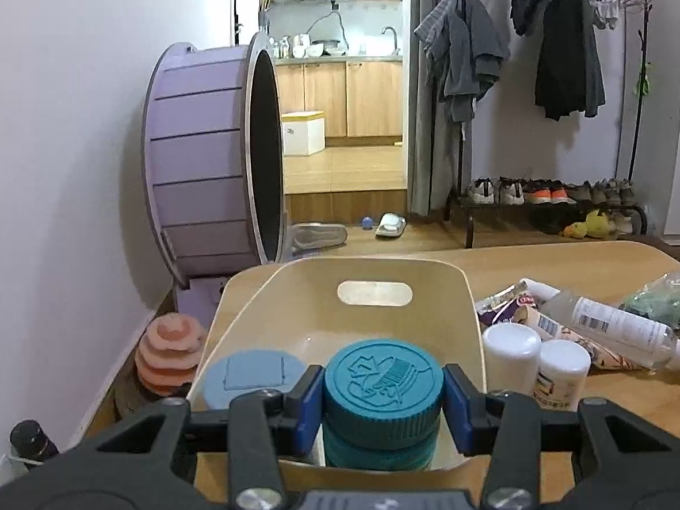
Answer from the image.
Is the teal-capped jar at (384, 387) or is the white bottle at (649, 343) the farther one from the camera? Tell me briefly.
The white bottle sits farther back.
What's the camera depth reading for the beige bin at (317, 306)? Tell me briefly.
Somewhere near 0.336 m.
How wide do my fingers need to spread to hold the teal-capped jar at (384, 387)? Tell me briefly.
About 0.038 m, judging by the image.
